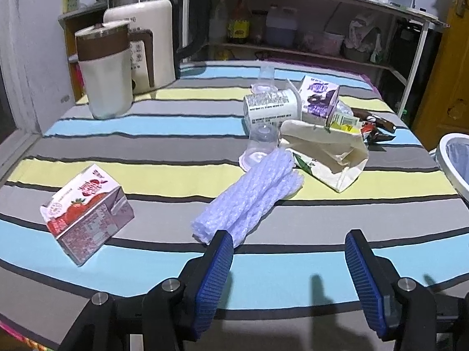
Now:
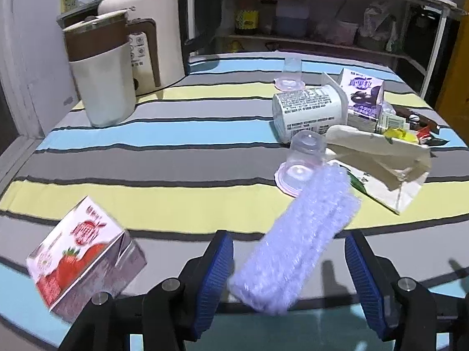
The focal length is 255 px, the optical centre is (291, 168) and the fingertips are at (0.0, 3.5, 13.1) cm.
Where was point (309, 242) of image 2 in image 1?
[252, 200]
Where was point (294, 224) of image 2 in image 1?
[242, 188]
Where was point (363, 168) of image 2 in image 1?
[312, 155]
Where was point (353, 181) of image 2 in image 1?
[301, 164]
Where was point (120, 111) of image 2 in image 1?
[119, 106]
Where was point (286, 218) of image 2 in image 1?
[237, 184]
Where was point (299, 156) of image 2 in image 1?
[259, 144]
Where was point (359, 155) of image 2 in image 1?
[308, 144]
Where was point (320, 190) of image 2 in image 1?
[266, 165]
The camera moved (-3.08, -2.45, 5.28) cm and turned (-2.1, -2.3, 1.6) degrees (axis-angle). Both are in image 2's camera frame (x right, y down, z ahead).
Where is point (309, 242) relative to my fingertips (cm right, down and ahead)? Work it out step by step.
Match in image 1: (252, 200)
Lens distortion: small
With the camera's turn undone = (252, 200) rotated by (2.1, 2.3, -1.6) degrees = (263, 191)
Shift in y = 191 - 242 = -51 px
Pixels from centre = 191 - 168 = 23 px
Depth = (focal length * move down - pixels from centre * move ahead) / shift = (255 * (-2.45) - 23 * 5.28) / (-51) = (-624.75 - 121.44) / (-51) = -746.19 / (-51) = 14.6 cm
Right of the camera ~ 1.1 cm
Down from the camera ~ 4.4 cm
From the fingertips = (right, down, depth) - fingertips = (1.1, 4.4, 14.6) - (0.0, 3.5, 13.1) = (1.1, 0.9, 1.5) cm
Between the fingers? maybe
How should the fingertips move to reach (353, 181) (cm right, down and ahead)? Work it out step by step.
Match in image 1: (301, 164)
Lens distortion: small
With the camera's turn undone = (301, 164) rotated by (2.1, 2.3, -1.6) degrees = (311, 154)
Shift in x = 311 - 353 = -42 px
Pixels from centre = 311 - 291 = 20 px
Depth = (focal length * move right - pixels from centre * move ahead) / shift = (255 * (-3.08) - 20 * 5.28) / (-42) = (-785.4 - 105.6) / (-42) = -891 / (-42) = 21.2 cm
Right of the camera = (x - centre x) * depth / focal length = (353 - 291) * 21.2 / 255 = 5.2 cm
Down from the camera = (y - centre y) * depth / focal length = (181 - 168) * 21.2 / 255 = 1.1 cm
From the fingertips = (right, down, depth) - fingertips = (5.2, 1.1, 21.2) - (0.0, 3.5, 13.1) = (5.2, -2.4, 8.1) cm
Between the fingers? no
